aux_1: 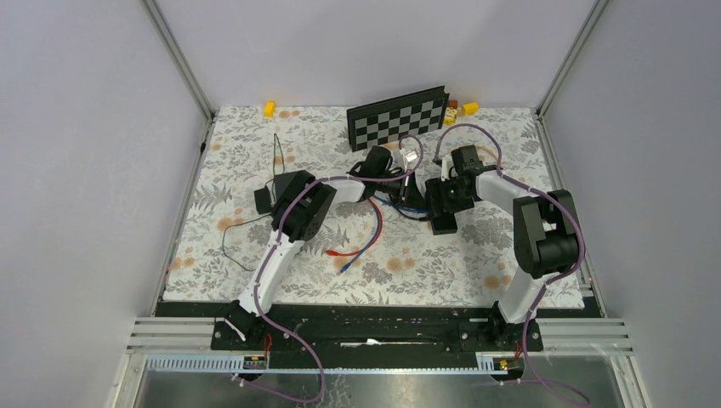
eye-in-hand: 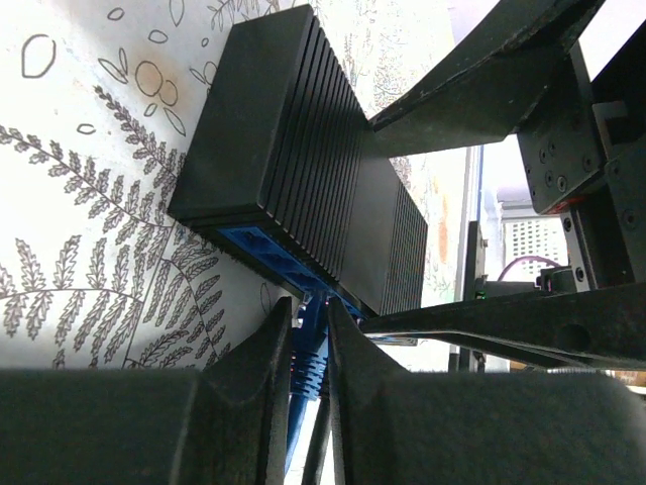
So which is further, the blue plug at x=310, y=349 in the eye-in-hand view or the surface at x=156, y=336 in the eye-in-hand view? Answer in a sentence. The blue plug at x=310, y=349 in the eye-in-hand view is more distant.
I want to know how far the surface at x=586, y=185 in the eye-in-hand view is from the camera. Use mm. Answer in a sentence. The surface at x=586, y=185 in the eye-in-hand view sits about 151 mm away.
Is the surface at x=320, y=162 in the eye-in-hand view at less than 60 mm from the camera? No.
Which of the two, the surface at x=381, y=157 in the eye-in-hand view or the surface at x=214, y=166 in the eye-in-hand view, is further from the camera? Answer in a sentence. The surface at x=381, y=157 in the eye-in-hand view is deeper.
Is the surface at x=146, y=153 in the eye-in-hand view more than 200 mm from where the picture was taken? No.
